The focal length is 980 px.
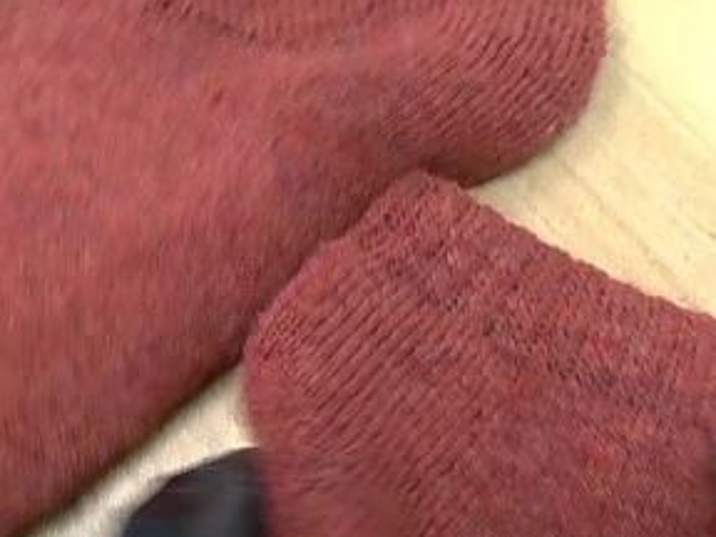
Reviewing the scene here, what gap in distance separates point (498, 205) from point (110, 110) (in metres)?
0.05

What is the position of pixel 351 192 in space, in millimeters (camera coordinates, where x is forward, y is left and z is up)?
(117, 1, 9)

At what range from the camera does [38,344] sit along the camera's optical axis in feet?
0.34

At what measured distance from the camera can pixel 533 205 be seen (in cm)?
12.7

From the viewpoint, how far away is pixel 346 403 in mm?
98

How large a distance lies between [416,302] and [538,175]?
34mm

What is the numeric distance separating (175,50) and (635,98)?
2.45 inches

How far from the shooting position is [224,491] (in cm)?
8.2

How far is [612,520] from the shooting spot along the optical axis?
0.311ft

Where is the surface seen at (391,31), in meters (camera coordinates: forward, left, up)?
(0.124, -0.004, 0.029)

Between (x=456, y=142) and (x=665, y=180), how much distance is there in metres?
0.03

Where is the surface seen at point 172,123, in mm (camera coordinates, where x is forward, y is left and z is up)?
(116, 21, 16)

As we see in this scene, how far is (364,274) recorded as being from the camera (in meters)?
0.11

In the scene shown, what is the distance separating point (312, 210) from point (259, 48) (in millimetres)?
22

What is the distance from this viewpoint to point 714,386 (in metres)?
0.10

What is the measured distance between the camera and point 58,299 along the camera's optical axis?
105 mm

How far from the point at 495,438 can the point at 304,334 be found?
0.075 feet

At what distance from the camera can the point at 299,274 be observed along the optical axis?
0.11 meters
